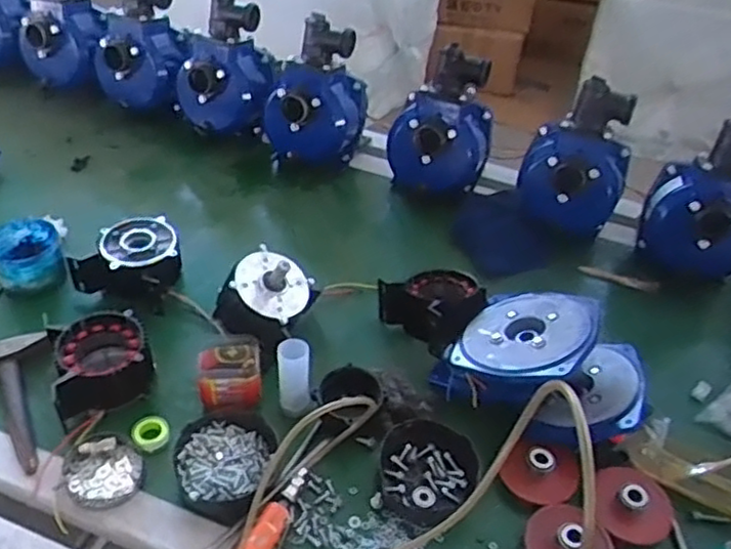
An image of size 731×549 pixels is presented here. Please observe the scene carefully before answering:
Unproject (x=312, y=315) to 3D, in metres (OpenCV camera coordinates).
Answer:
(-0.099, 0.078, 1.312)

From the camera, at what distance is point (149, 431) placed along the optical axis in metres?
1.030

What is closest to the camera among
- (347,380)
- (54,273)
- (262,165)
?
(347,380)

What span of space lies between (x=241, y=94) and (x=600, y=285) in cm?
88.3

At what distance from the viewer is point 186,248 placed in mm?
1575

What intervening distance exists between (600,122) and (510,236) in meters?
0.280

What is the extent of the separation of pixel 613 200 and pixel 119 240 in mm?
967

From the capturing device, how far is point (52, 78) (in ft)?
5.421

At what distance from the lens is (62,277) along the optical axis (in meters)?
1.238

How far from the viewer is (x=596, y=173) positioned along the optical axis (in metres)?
1.341

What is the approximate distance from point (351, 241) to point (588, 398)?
67.2 cm

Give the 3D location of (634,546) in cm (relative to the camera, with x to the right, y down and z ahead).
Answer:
(35.8, 36.2, 92.8)

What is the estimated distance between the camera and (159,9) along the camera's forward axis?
5.332 ft

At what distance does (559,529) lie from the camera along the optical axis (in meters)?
0.922

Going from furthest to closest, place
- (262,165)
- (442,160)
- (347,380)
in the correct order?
(262,165) > (442,160) > (347,380)

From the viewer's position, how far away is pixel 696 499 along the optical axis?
97.9 centimetres

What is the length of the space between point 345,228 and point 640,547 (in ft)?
2.895

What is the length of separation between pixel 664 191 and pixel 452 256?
45.1 cm

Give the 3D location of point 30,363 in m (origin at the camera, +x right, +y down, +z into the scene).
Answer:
(-0.520, 0.137, 1.082)

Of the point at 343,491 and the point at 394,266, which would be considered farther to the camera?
the point at 394,266

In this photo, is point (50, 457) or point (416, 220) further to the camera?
point (416, 220)

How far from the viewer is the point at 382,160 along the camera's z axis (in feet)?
5.209
